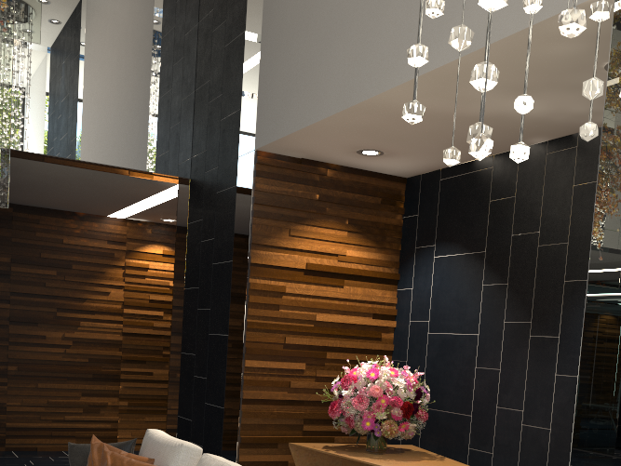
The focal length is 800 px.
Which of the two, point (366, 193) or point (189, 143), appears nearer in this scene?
point (366, 193)

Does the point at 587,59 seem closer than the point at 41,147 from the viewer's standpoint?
Yes

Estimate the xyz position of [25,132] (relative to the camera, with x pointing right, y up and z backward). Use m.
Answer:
(-2.22, 0.75, -6.59)

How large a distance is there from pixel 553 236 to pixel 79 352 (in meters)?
6.22

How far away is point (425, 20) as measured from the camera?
4253 mm

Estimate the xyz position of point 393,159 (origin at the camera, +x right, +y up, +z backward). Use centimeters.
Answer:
(59, 50, -599)

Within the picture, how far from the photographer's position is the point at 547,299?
196 inches

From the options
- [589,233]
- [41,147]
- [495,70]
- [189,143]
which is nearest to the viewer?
[495,70]

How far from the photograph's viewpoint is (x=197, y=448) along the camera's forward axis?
424cm

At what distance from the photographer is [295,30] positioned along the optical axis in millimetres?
5600

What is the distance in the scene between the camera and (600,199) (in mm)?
3046

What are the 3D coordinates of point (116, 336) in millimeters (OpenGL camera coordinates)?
(-2331, -1225, -9639)

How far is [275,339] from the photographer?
5912mm

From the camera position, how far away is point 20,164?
279 inches

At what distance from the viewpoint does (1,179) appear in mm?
5586

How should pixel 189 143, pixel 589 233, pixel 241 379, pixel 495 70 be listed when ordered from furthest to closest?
pixel 189 143, pixel 241 379, pixel 589 233, pixel 495 70

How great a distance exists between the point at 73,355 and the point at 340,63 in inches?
229

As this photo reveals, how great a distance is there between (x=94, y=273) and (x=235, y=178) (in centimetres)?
399

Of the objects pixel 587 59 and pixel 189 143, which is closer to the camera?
pixel 587 59

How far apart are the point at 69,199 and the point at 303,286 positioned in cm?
372

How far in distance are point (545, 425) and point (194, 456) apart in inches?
85.0

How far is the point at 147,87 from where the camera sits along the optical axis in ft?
23.3

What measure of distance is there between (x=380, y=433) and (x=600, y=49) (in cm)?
262
